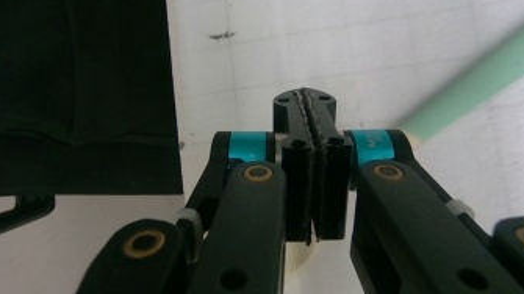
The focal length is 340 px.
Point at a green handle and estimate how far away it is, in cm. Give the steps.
Position in the image: (509, 61)
Endpoints: (494, 47), (518, 79)
Size in pixels = √((518 - 494)² + (79 - 47)²) = 40 px
Real size ≈ 1.5 cm
Depth = focal length · real size / size in pixels = 340 · 1.5 / 40 = 12.8 cm
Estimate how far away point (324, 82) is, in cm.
13.5
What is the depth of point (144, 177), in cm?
32.8
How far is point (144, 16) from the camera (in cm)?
23.9
